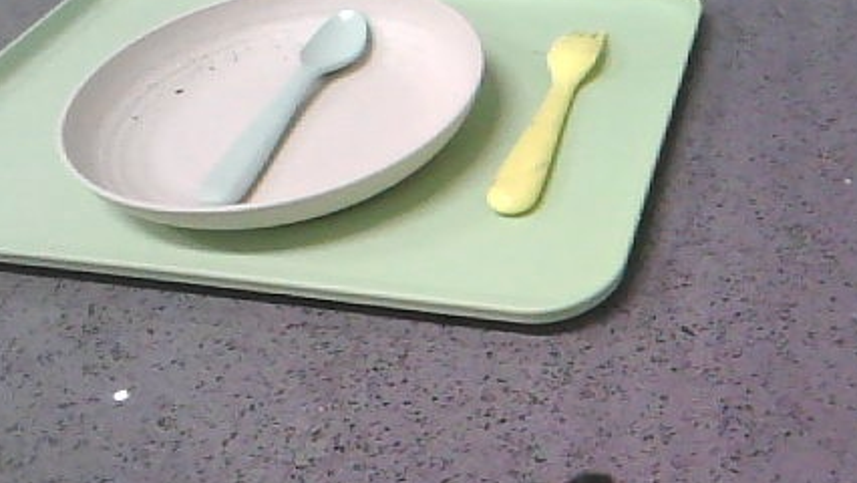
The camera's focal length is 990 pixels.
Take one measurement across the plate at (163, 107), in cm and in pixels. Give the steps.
True span ~ 19.4 cm
Edge pixels: (63, 160), (481, 56)
Span in pixels = sqrt((481 - 63)**2 + (160 - 56)**2) = 431 px
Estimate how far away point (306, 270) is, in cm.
41.1
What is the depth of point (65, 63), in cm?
56.4
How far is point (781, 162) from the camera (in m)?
0.442
